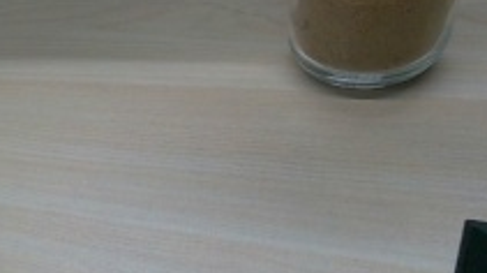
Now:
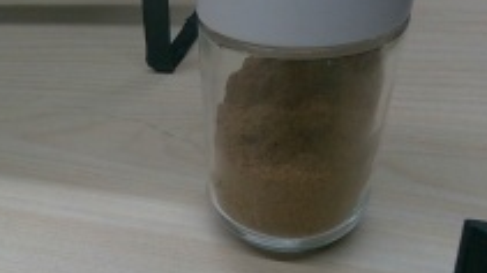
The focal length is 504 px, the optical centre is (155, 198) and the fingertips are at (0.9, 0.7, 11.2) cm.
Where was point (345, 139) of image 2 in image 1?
out of view
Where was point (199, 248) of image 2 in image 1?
[284, 96]
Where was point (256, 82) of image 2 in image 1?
out of view
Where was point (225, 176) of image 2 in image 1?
[312, 14]
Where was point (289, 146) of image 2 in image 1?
out of view
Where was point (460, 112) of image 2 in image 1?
out of view
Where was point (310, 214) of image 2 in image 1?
[397, 40]
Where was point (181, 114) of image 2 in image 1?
out of view
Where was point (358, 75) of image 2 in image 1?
out of view
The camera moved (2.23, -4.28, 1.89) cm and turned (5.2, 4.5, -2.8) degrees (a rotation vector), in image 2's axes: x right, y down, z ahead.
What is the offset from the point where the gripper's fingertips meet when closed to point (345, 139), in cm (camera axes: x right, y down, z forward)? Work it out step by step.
Same point in image 1: out of view, so can't triangulate
Estimated depth: about 17.5 cm
Right of the camera = (x - centre x) * depth / focal length = (345 - 155) * 17.5 / 504 = 6.6 cm
Down from the camera = (y - centre y) * depth / focal length = (139 - 198) * 17.5 / 504 = -2.0 cm
Offset = (right, down, depth) - fingertips = (6.6, -2.0, 17.5) - (0.9, 0.7, 11.2) = (5.7, -2.7, 6.3) cm
Between the fingers? no
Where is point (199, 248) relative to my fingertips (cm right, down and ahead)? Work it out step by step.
Same point in image 1: (284, 96)
Lens distortion: small
Corrected for the turn = (284, 96) rotated by (-5.2, -4.5, 2.8) degrees = (245, 149)
Shift in y = 149 - 248 = -99 px
Pixels from centre = 149 - 198 = -49 px
Depth = (focal length * move down - pixels from centre * move ahead) / shift = (504 * (-4.28) - (-49) * 1.89) / (-99) = (-2157.12 - (-92.61)) / (-99) = -2064.51 / (-99) = 20.9 cm
Right of the camera = (x - centre x) * depth / focal length = (199 - 155) * 20.9 / 504 = 1.8 cm
Down from the camera = (y - centre y) * depth / focal length = (248 - 198) * 20.9 / 504 = 2.1 cm
Offset = (right, down, depth) - fingertips = (1.8, 2.1, 20.9) - (0.9, 0.7, 11.2) = (0.9, 1.4, 9.7) cm
Between the fingers? no
